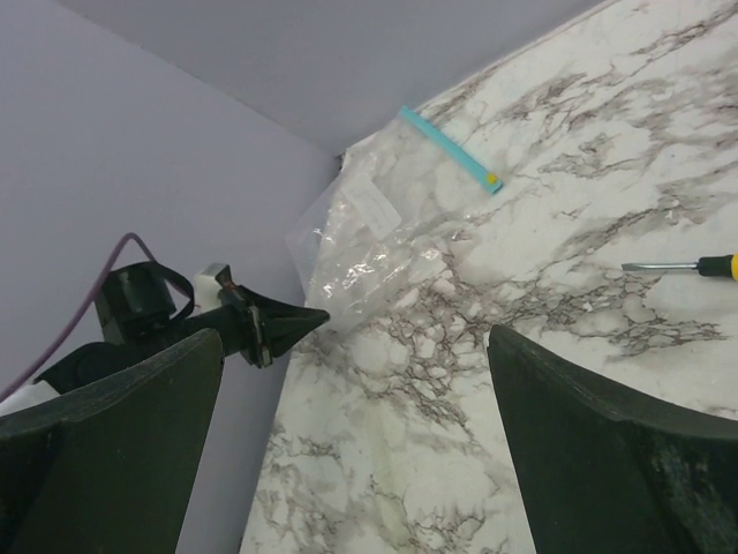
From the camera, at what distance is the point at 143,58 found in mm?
662

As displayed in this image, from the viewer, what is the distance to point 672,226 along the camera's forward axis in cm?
31.8

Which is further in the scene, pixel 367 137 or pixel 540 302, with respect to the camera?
pixel 367 137

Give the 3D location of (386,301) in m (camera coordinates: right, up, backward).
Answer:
(0.018, -0.027, -0.554)

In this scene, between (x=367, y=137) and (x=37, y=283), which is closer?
(x=37, y=283)

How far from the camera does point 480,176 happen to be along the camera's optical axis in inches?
19.48

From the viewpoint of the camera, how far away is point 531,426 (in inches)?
4.32

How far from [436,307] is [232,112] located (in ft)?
1.623

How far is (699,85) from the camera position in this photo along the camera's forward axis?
1.107 feet

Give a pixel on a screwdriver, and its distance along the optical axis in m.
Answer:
(692, 266), 0.298 m

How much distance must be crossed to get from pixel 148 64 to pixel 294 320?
1.520 ft

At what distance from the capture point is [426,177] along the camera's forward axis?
0.575 meters

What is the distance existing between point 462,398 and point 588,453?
0.344 m

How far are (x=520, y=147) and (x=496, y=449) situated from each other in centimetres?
29.5

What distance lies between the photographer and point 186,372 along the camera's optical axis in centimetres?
12.0

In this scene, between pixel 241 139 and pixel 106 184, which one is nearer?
pixel 106 184

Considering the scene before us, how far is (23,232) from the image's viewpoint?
55.9cm

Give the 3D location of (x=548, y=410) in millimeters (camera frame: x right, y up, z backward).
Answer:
(39, -29, -99)
